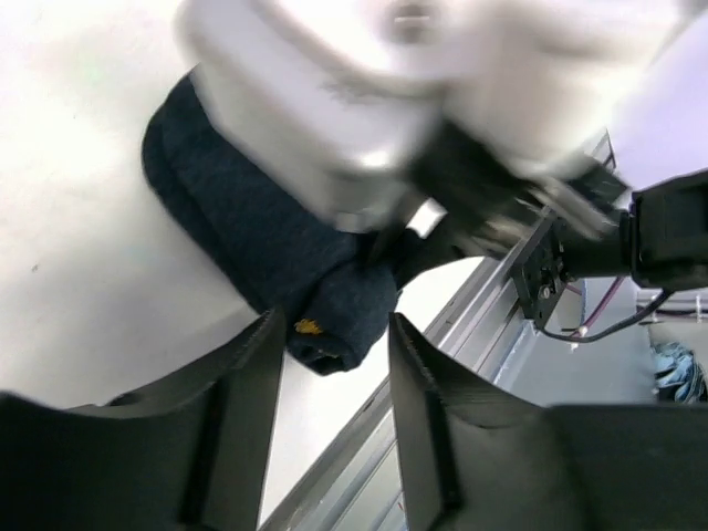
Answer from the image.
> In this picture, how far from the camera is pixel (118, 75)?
156 mm
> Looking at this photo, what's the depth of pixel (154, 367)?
159 mm
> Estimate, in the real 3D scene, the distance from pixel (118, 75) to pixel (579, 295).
478 mm
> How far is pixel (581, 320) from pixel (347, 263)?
382 mm
